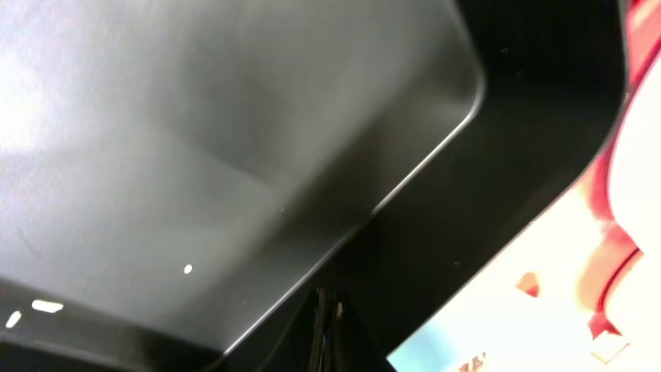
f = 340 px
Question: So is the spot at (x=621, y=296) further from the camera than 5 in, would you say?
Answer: Yes.

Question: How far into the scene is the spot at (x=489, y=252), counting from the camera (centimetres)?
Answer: Around 9.9 cm.

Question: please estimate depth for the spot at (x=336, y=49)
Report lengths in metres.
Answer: Around 0.095 m.

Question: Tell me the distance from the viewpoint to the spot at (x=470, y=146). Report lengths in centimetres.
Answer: Around 11.8 cm.

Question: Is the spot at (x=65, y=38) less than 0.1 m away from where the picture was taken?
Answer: Yes.

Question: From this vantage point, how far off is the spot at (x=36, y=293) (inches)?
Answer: Around 3.8 in.

